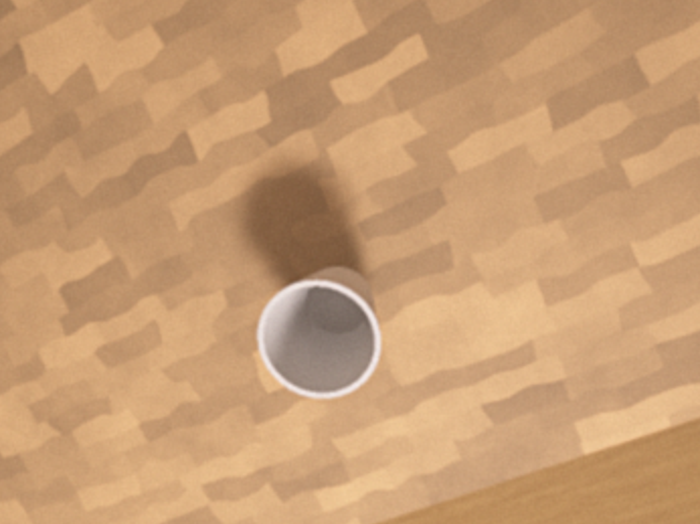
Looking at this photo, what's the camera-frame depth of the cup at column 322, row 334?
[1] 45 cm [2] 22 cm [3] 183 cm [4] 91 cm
1
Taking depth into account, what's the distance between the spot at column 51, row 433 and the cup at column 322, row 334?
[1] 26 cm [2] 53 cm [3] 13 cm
1
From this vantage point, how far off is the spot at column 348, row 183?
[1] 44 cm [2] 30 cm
1
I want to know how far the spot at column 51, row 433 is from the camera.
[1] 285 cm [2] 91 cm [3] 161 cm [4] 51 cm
4
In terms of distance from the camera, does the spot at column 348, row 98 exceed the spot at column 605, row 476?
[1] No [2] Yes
1
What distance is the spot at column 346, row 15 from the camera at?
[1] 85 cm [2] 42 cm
2
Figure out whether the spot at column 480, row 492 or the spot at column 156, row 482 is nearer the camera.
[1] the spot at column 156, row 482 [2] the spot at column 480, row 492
1
